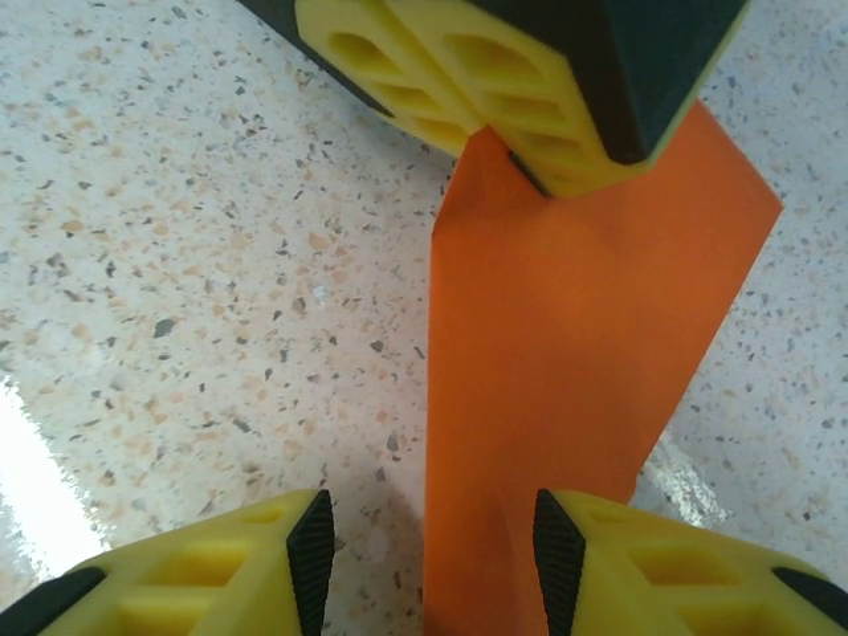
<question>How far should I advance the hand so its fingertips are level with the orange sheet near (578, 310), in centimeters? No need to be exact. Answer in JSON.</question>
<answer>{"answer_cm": 5}</answer>
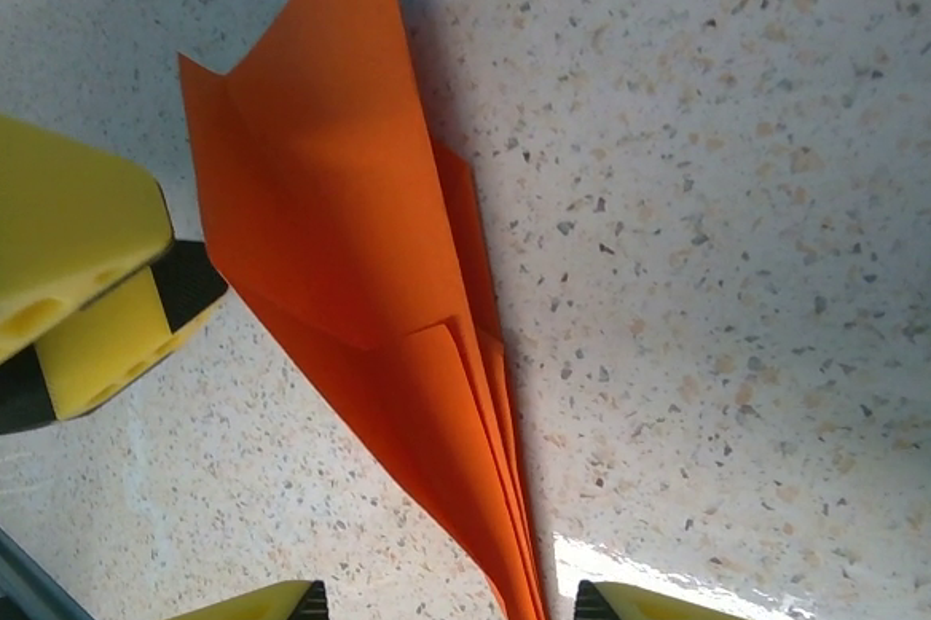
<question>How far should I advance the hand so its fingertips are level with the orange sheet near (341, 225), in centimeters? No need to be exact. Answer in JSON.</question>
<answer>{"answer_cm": 12}</answer>
